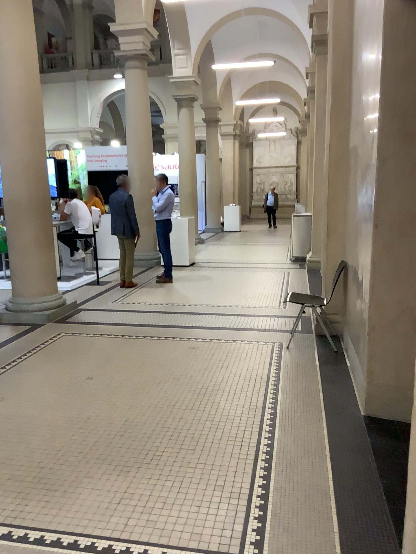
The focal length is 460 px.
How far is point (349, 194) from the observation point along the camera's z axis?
4.28 meters

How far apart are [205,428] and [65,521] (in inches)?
41.3

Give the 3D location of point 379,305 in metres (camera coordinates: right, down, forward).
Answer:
(1.10, 0.19, 2.98)

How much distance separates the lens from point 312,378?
12.1 feet

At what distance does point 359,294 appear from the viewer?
4.07m

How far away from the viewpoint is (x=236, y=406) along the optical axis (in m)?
3.24

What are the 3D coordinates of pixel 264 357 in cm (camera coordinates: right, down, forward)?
(51, 75, 421)

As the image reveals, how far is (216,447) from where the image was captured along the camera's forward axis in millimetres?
2721

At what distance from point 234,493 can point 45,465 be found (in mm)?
1082

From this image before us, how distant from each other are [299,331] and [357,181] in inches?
66.6

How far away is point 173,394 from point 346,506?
158 centimetres

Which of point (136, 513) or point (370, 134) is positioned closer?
point (136, 513)

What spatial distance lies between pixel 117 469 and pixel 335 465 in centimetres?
120

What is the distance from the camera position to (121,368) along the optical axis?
3998 millimetres

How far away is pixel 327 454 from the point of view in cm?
263

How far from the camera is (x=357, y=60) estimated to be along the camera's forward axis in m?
3.65

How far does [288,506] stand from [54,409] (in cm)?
182

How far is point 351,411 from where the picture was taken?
3.12m

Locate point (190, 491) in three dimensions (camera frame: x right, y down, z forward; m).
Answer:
(-0.09, 1.09, 2.34)
